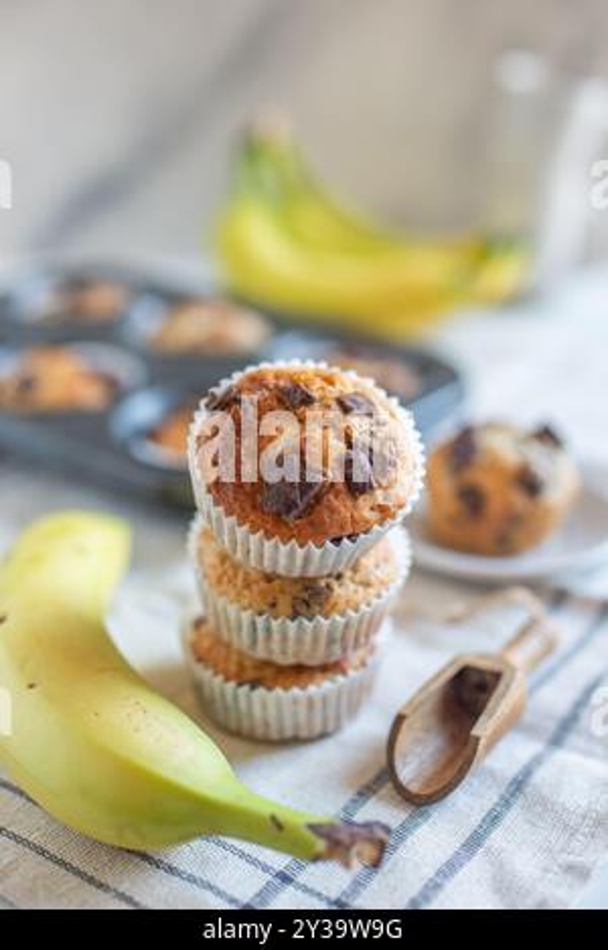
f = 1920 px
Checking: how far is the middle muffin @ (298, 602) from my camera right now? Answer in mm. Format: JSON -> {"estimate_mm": 612}
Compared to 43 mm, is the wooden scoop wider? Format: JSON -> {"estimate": false}
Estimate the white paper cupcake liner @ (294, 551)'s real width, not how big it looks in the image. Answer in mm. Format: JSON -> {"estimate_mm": 69}
